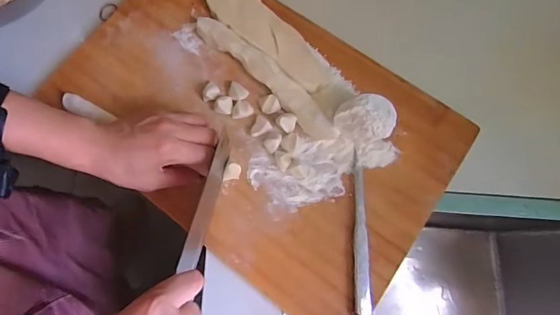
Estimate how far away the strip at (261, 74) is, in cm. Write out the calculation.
Endpoints: (199, 17), (334, 138)
Real size ≈ 22.5 cm
Apparent size = √((334 - 199)² + (138 - 17)²) = 181 px
Focal length ≈ 380 px
Distance = focal length · real size / apparent size = 380 · 22.5 / 181 = 47.2 cm
